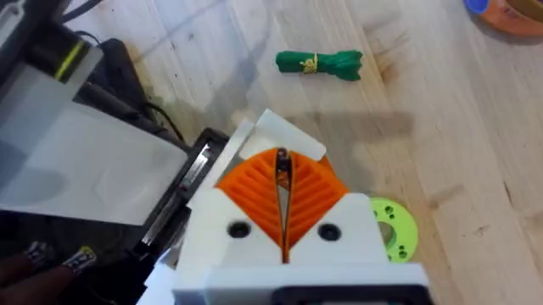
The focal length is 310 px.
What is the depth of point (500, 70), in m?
0.351
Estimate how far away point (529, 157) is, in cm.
35.6
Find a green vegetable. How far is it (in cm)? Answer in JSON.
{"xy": [320, 63], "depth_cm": 35.6}
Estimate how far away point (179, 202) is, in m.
0.208
